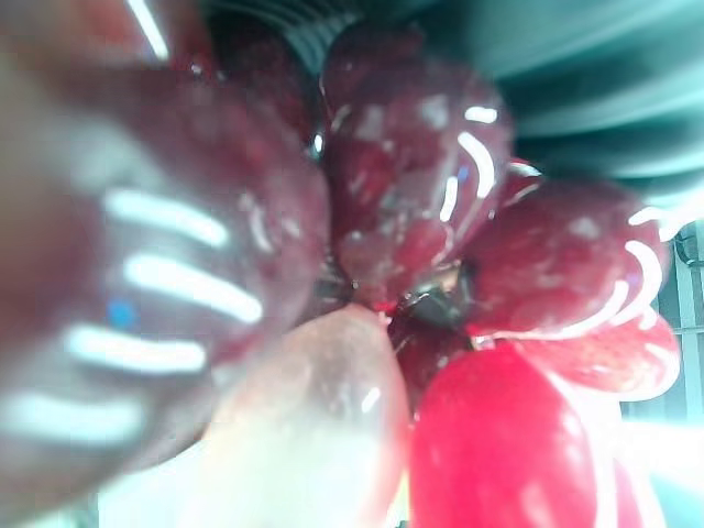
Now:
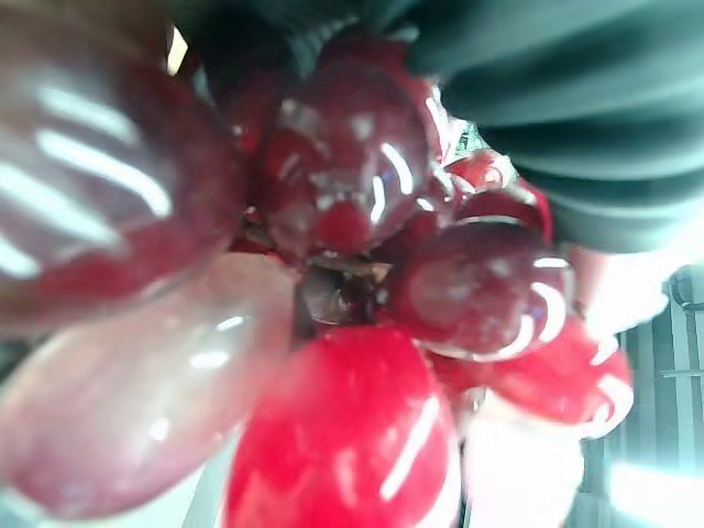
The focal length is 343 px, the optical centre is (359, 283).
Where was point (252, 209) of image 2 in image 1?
moved
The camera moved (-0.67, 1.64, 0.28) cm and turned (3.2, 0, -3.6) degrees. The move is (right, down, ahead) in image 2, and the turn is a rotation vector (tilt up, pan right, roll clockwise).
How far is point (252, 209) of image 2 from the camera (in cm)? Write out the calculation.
Match in image 1: it moved, so can't triangulate
Depth: about 7.4 cm
